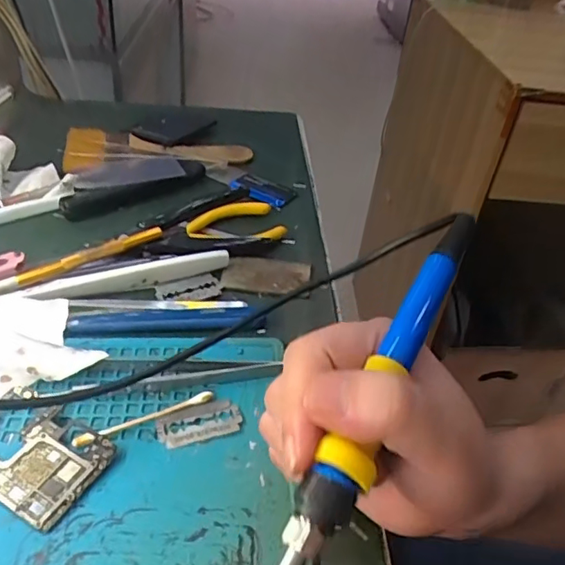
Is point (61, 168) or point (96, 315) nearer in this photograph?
point (96, 315)

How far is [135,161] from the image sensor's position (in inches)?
18.47

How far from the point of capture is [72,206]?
1.333ft

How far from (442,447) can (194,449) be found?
0.131 m

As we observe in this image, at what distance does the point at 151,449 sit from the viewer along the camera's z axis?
26.7 cm

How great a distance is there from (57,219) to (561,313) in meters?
1.193

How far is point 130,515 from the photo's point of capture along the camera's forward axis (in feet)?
0.788

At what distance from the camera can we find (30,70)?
554 millimetres

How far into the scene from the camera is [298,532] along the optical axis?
17.1 centimetres

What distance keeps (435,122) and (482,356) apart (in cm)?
47.0

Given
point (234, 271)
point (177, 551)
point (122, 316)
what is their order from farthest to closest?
point (234, 271) → point (122, 316) → point (177, 551)

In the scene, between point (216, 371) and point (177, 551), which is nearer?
point (177, 551)

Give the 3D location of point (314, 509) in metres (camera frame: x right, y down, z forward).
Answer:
(0.010, 0.071, 0.173)

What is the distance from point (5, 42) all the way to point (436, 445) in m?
0.578

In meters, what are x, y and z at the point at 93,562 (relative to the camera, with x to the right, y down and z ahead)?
(-0.077, 0.114, 0.223)

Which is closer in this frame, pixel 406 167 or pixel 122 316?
pixel 122 316

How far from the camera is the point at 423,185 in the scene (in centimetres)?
126.4

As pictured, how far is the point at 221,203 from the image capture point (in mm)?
425

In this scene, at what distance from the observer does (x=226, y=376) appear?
0.298m

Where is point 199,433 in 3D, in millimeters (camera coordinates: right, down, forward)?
(-42, 75, 274)

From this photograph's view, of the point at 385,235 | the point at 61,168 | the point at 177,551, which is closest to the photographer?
the point at 177,551

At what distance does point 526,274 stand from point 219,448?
1058 millimetres

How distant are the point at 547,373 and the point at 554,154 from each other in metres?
0.576
